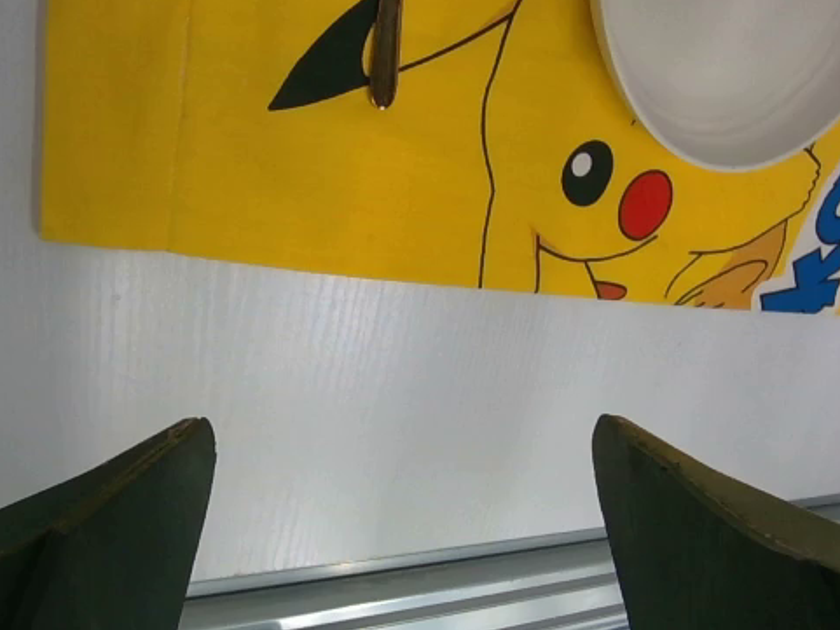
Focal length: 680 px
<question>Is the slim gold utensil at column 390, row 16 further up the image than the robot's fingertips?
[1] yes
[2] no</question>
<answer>[1] yes</answer>
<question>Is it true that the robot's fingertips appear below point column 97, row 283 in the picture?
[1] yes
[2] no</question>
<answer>[1] yes</answer>
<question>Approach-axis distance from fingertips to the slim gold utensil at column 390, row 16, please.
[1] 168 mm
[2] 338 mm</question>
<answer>[1] 168 mm</answer>
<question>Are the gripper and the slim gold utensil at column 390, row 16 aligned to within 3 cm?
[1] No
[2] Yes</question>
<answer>[2] Yes</answer>
